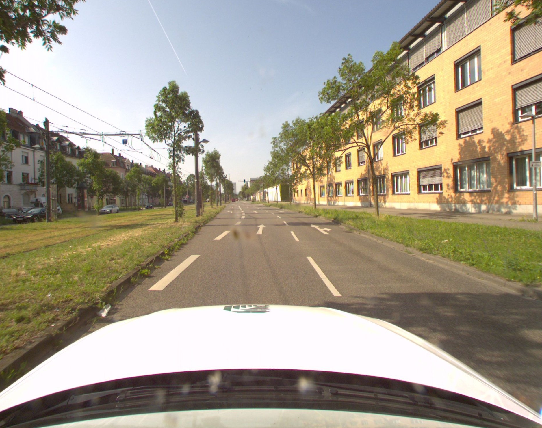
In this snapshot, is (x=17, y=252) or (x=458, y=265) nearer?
(x=458, y=265)

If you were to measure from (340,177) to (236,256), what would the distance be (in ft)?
116

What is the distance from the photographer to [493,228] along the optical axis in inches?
431

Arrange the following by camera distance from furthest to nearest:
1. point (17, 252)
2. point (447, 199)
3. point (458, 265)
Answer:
point (447, 199) → point (17, 252) → point (458, 265)

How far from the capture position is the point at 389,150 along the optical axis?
28.1m

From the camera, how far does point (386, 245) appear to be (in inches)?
386

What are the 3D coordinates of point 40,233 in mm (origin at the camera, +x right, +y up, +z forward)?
(-11899, -1027, 13318)

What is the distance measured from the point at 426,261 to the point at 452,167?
52.7 ft

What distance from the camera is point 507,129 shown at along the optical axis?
54.2 feet

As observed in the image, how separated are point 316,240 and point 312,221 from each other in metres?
9.23

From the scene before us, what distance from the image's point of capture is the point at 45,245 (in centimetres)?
946

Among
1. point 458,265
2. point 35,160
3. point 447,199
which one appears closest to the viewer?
point 458,265

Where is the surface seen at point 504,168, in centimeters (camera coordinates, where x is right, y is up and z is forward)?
(1278, 256, 1688)

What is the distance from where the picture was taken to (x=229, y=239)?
10.8 m

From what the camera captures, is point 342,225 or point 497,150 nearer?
point 342,225

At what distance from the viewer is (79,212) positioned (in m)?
41.9

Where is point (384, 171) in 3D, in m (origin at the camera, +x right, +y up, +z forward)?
(11.04, 4.23, 29.01)

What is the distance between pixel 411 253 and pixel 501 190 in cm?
1272

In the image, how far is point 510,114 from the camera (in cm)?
1627

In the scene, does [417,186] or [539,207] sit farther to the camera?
[417,186]

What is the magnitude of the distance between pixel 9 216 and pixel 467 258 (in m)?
39.6

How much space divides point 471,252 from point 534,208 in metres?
8.66

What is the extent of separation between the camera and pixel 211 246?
30.5ft
